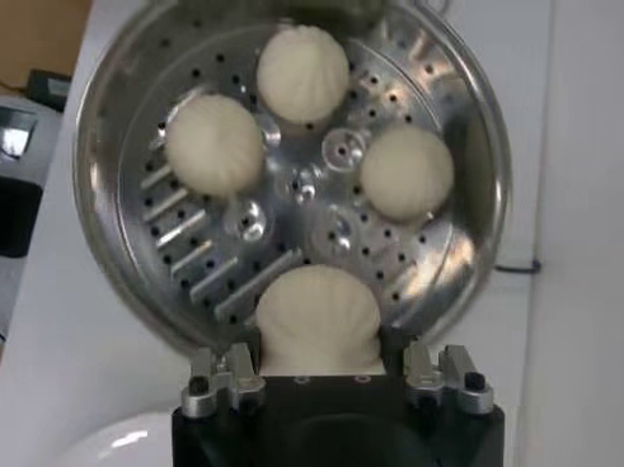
Which is nearer to us in this shot, pixel (497, 293) or pixel (84, 369)? pixel (84, 369)
Is pixel (206, 240) at a shallower depth than pixel (3, 64)? yes
Answer this for the image: pixel (186, 164) closer to the camera than pixel (606, 61)? yes
i need the depth for pixel (183, 234)
Report lengths in inches. 13 in
What's the distance between pixel (206, 240) and pixel (3, 64) (inches)? 49 in
